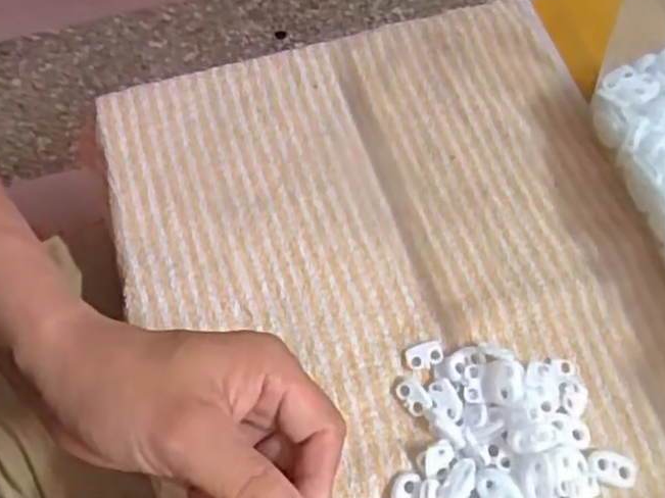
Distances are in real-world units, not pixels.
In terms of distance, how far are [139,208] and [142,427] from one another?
6.27 inches

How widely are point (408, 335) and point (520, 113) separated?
151 millimetres

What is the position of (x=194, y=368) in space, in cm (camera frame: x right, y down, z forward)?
(-5.3, 4.6, 27.2)

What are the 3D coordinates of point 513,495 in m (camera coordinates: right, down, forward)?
(0.081, 0.110, 0.320)

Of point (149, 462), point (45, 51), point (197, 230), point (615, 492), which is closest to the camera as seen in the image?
point (149, 462)

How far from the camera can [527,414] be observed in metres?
0.331

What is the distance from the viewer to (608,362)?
1.170ft

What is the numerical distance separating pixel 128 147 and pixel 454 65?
7.91 inches

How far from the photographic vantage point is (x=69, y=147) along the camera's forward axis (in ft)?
3.119

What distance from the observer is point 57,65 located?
99.7 centimetres

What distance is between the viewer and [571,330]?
1.189 ft

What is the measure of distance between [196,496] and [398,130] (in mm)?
224

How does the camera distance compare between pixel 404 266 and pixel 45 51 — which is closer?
pixel 404 266

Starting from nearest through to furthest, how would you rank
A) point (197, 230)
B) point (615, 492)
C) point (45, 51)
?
1. point (615, 492)
2. point (197, 230)
3. point (45, 51)

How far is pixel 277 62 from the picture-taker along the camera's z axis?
0.418 meters

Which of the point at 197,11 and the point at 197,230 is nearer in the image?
the point at 197,230

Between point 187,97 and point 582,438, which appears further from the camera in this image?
point 187,97

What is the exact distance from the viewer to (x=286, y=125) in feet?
1.334

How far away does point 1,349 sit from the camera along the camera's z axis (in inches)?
11.47

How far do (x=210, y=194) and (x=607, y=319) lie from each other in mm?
225

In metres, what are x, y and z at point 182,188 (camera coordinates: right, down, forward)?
(-0.085, -0.035, 0.393)

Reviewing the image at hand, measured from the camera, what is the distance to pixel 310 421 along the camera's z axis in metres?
0.284

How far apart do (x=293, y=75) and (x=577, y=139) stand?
0.567 feet
